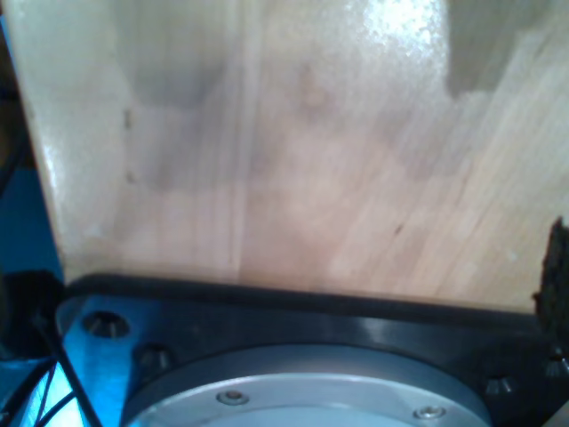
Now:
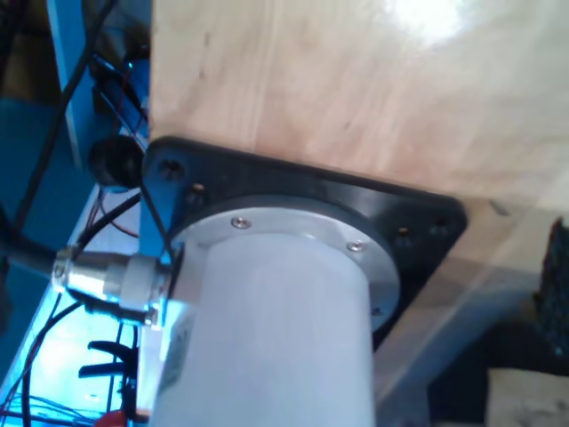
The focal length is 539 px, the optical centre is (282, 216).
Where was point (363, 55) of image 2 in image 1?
[421, 114]
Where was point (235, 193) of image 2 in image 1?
[218, 347]
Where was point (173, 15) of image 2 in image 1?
[54, 81]
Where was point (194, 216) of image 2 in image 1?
[157, 387]
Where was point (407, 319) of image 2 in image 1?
out of view
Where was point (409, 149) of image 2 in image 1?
[506, 256]
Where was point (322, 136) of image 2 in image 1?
[353, 250]
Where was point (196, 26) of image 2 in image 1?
[100, 96]
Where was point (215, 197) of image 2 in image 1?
[188, 355]
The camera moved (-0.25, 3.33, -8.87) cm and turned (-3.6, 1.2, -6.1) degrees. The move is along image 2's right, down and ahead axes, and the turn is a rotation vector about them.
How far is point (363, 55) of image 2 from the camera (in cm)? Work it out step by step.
Same point in image 1: (421, 114)
Lens distortion: small
Without the rotation = (421, 114) rotated by (3.6, -1.2, 6.1) degrees = (423, 94)
Shift in x = 423 - 363 = 60 px
Pixels from centre = 423 - 282 = 141 px
Depth = (focal length · move right - pixels from centre · move ahead) / shift = (539 · (-0.25) - 141 · (-8.87)) / 60 = (-134.75 - (-1250.67)) / 60 = 1115.92 / 60 = 18.6 cm
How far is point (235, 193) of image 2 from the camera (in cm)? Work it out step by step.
Same point in image 1: (218, 347)
Lens distortion: small
Without the rotation = (218, 347) rotated by (3.6, -1.2, 6.1) degrees = (196, 304)
Shift in y = 304 - 193 = 111 px
Pixels from centre = 304 - 216 = 88 px
Depth = (focal length · move down - pixels from centre · move ahead) / shift = (539 · 3.33 - 88 · (-8.87)) / 111 = (1794.87 - (-780.56)) / 111 = 2575.43 / 111 = 23.2 cm
